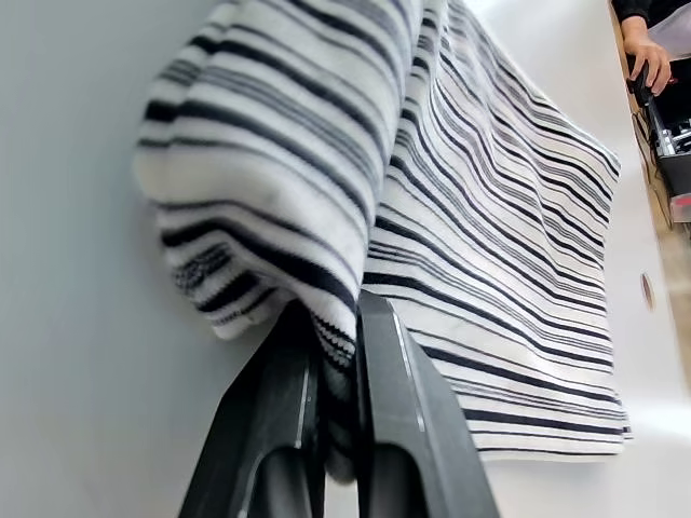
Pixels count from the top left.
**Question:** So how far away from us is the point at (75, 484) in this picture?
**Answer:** 70 mm.

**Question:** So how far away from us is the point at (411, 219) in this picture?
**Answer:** 111 mm.

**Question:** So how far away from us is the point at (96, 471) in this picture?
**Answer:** 73 mm.

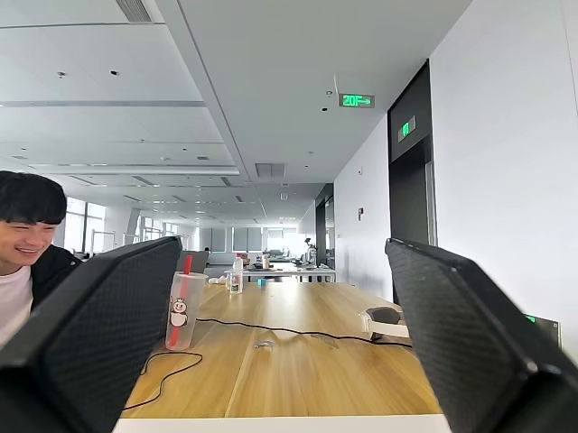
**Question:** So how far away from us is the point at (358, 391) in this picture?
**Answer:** 453 mm.

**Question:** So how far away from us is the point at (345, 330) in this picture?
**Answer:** 777 mm.

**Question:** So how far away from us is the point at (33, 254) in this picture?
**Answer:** 672 mm.

